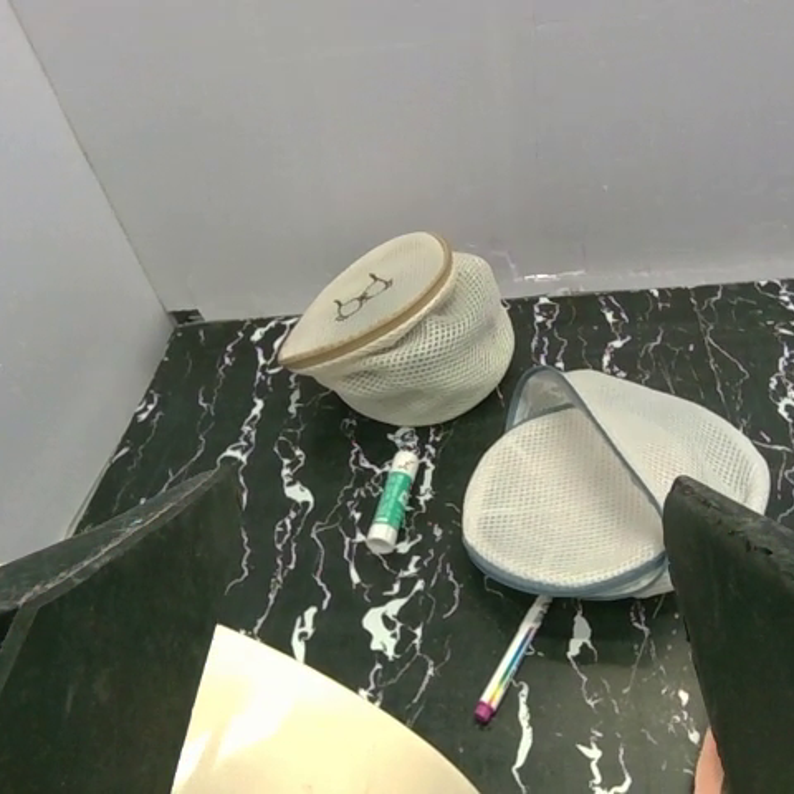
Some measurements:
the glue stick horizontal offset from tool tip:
left 3.9 cm
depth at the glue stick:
53.4 cm
